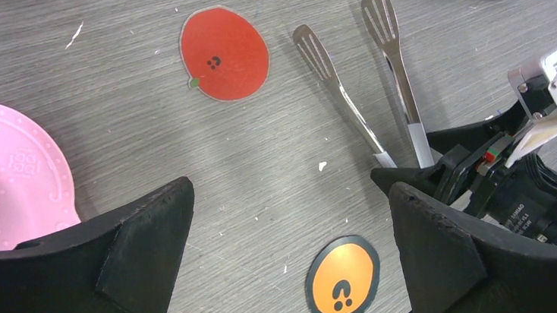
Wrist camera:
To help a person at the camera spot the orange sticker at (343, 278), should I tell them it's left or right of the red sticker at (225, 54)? right
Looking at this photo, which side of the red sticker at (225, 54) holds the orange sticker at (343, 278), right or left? right
